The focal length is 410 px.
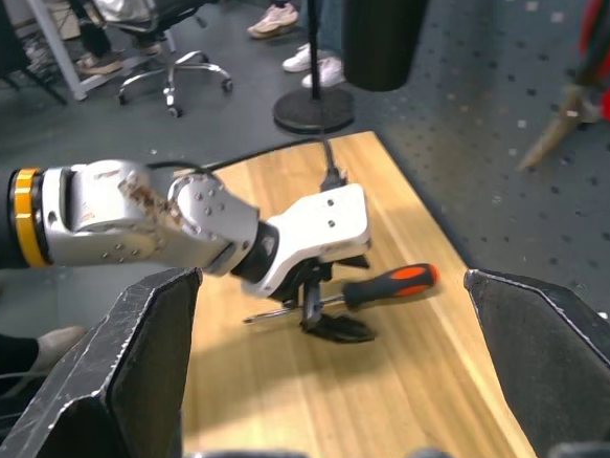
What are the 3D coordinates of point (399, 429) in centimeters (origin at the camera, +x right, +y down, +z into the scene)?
(6.9, 14.7, 30.2)

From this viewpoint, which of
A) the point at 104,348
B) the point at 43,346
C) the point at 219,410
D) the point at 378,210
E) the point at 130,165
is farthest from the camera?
the point at 43,346

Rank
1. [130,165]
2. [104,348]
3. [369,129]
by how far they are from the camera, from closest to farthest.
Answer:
[104,348] < [130,165] < [369,129]

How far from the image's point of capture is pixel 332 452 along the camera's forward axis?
0.962ft

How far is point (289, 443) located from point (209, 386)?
80mm

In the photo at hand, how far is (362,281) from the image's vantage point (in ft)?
1.28

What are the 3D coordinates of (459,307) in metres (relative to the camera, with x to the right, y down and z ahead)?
(0.141, 0.071, 0.375)

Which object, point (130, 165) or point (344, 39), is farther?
point (344, 39)

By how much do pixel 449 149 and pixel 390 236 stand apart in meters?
0.11

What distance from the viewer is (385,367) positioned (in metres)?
0.34

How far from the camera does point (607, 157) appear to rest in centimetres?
24.8

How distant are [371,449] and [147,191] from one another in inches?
9.35

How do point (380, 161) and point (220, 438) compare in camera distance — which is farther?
point (380, 161)

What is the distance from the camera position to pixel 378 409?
313 mm

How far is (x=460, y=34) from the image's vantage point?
0.37m

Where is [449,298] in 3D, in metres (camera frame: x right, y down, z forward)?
(0.134, 0.064, 0.383)

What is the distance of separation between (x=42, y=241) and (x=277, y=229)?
0.16 metres

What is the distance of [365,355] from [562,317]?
0.29 m

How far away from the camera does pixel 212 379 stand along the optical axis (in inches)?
13.24

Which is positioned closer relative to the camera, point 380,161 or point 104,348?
point 104,348

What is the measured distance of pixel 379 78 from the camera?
342 mm

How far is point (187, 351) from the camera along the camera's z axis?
91 millimetres
